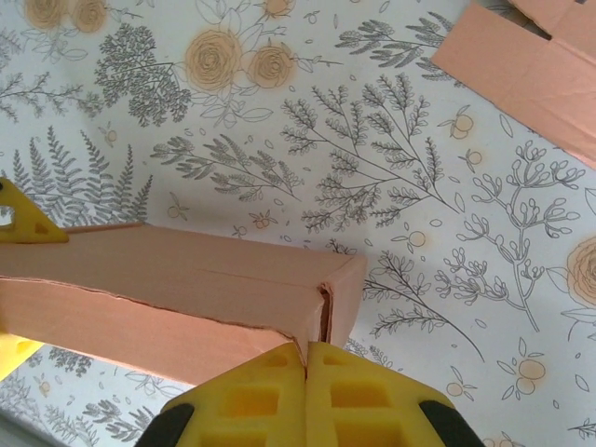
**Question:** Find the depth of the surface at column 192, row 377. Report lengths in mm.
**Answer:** 108 millimeters

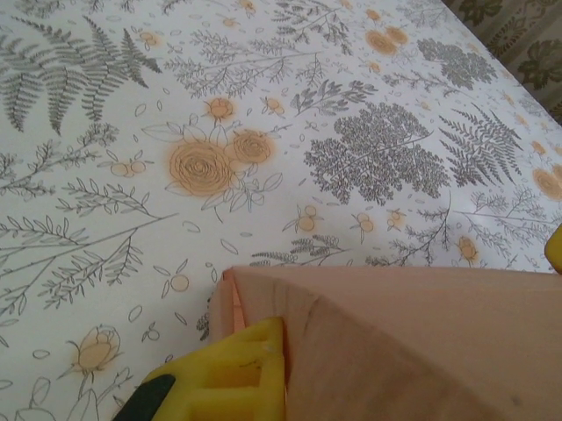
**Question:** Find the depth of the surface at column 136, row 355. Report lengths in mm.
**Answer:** 158 millimeters

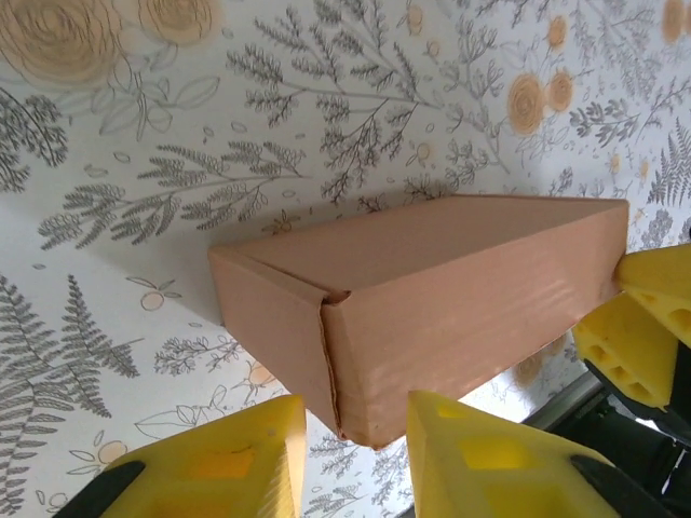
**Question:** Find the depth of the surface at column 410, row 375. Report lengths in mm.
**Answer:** 111 millimeters

